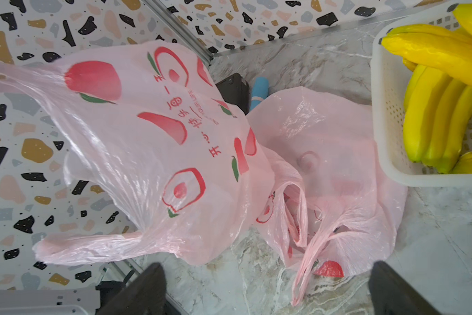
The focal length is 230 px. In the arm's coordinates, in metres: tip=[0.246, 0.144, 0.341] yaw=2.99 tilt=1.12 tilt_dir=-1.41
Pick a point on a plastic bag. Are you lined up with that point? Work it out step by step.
Plastic bag: at (329, 219)
Spot straight below the gripper: (394, 294)
Offset right in the image ≈ -0.070 m
Offset up in the image ≈ 0.103 m
Image right, in the arm's axes = (cos(yaw), sin(yaw)) = (cos(2.99), sin(2.99)) = (-0.989, 0.151)
Image up, in the arm's axes = (-sin(yaw), cos(yaw)) = (-0.151, -0.989)
Move = offset right × image right + offset up × image up = -0.070 × (-0.989, 0.151) + 0.103 × (-0.151, -0.989) = (0.054, -0.112) m
Target = tip + move = (0.246, 0.144) + (0.054, -0.112) = (0.300, 0.032) m
Length of the move = √(0.054² + (-0.112)²) = 0.124 m
Lined up (within 0.02 m)? 0.124 ≥ 0.02, so no
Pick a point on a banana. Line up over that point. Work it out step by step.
Banana: at (425, 97)
Spot straight below the gripper: (394, 294)
Offset right in the image ≈ 0.110 m
Offset up in the image ≈ 0.210 m
Image right, in the arm's axes = (cos(yaw), sin(yaw)) = (cos(2.99), sin(2.99)) = (-0.989, 0.151)
Image up, in the arm's axes = (-sin(yaw), cos(yaw)) = (-0.151, -0.989)
Move = offset right × image right + offset up × image up = 0.110 × (-0.989, 0.151) + 0.210 × (-0.151, -0.989) = (-0.140, -0.191) m
Target = tip + move = (0.246, 0.144) + (-0.140, -0.191) = (0.106, -0.047) m
Length of the move = √((-0.140)² + (-0.191)²) = 0.237 m
Lined up before moving (within 0.02 m)? 0.237 ≥ 0.02, so no
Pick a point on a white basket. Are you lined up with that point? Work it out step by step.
White basket: at (389, 90)
Spot straight below the gripper: (394, 294)
Offset right in the image ≈ 0.073 m, ignoring height (the point only appears left of the landing spot because of the viewpoint)
Offset up in the image ≈ 0.259 m
Image right, in the arm's axes = (cos(yaw), sin(yaw)) = (cos(2.99), sin(2.99)) = (-0.989, 0.151)
Image up, in the arm's axes = (-sin(yaw), cos(yaw)) = (-0.151, -0.989)
Move = offset right × image right + offset up × image up = 0.073 × (-0.989, 0.151) + 0.259 × (-0.151, -0.989) = (-0.111, -0.245) m
Target = tip + move = (0.246, 0.144) + (-0.111, -0.245) = (0.135, -0.101) m
Length of the move = √((-0.111)² + (-0.245)²) = 0.269 m
Lined up (within 0.02 m)? 0.269 ≥ 0.02, so no
